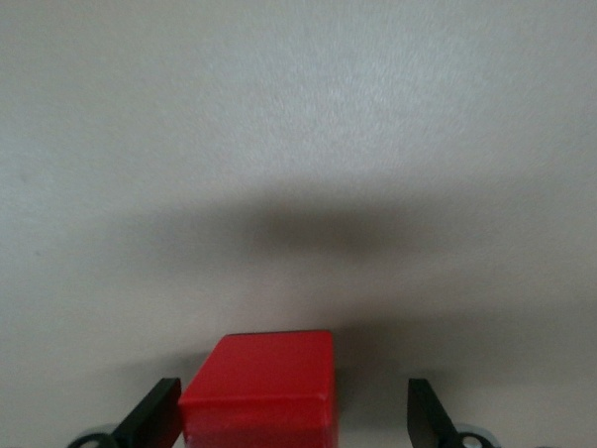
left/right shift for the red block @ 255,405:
left 0.4 in
